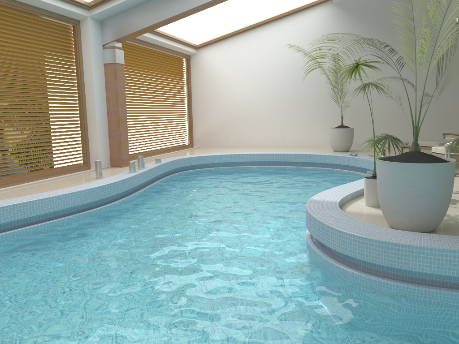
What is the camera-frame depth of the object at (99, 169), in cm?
711.8
